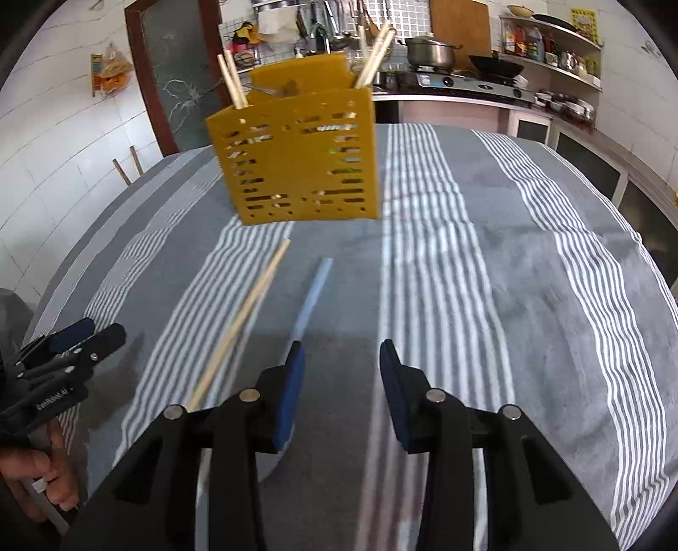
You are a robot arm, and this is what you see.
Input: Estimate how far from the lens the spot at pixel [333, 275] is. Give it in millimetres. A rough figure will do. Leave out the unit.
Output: 205
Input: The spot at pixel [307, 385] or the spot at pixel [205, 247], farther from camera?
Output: spot at pixel [205, 247]
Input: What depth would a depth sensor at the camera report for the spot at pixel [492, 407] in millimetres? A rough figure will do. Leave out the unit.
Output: 118
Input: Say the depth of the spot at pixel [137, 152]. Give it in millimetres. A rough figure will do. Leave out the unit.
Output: 1281
